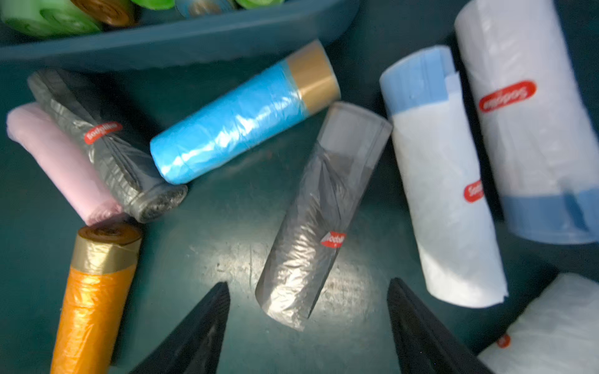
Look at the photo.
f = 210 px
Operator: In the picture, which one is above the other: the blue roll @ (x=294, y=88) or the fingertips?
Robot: the blue roll @ (x=294, y=88)
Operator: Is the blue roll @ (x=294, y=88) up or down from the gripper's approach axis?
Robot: up
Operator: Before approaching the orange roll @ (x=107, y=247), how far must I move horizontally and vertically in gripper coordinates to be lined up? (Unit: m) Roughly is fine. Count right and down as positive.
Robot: (-0.17, 0.04)
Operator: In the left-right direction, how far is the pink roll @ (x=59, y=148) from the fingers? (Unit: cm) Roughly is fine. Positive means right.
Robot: -22
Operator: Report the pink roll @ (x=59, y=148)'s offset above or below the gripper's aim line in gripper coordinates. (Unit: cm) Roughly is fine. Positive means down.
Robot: -3
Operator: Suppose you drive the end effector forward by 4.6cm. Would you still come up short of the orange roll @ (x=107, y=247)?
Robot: yes
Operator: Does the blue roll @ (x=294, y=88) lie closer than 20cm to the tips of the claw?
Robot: yes
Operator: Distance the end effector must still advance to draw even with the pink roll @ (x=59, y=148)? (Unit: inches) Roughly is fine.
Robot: 5
